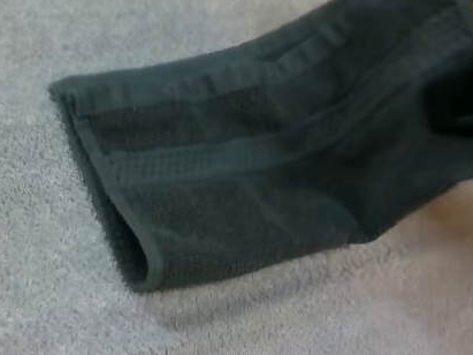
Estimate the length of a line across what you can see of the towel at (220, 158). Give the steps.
True span: about 19.5 cm
Endpoints: (93, 202), (445, 82)
Apparent span = sqrt((445 - 93)^2 + (202 - 82)^2) = 372 px
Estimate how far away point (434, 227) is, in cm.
50.3
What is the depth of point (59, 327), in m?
0.35
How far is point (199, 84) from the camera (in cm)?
42.7
